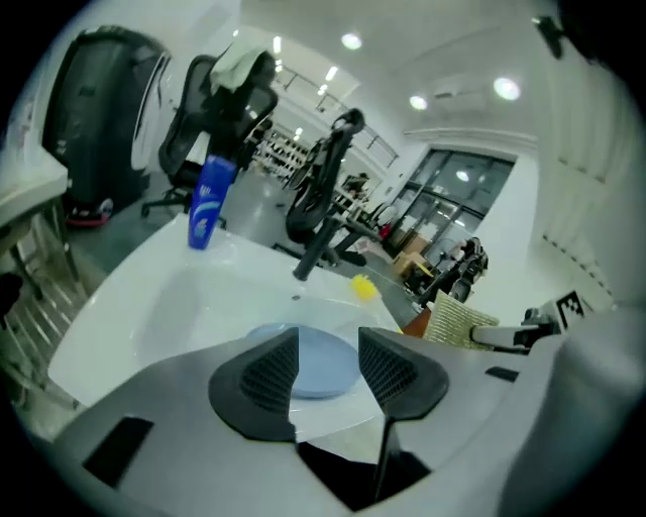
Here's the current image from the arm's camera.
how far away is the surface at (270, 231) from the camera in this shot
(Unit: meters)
1.560 meters
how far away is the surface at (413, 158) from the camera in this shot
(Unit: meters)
4.698 meters
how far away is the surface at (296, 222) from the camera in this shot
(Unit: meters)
0.862 meters
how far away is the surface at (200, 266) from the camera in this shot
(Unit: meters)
0.253 meters
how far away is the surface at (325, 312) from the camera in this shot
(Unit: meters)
0.409 meters
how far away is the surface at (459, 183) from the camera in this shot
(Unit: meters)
3.422 meters
